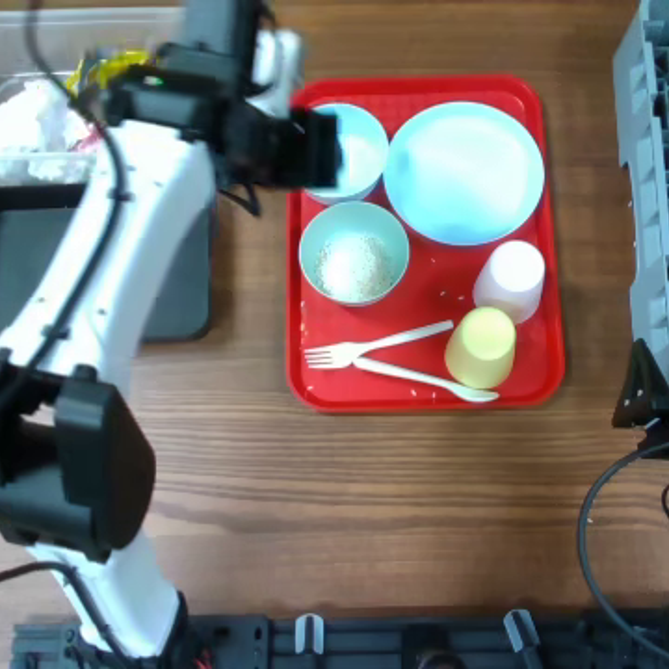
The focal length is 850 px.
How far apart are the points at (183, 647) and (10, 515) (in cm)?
27.0
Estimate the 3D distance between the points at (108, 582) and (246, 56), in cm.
38.1
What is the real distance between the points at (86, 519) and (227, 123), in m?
0.26
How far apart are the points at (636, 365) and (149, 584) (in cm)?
44.9
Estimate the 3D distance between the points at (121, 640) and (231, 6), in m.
0.47
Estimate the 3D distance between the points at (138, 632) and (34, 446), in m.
0.22
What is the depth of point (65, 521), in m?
0.48
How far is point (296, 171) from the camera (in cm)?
71.8
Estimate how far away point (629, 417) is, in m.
0.73
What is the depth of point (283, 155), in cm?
71.0
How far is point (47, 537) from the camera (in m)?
0.52
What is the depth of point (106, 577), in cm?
55.0
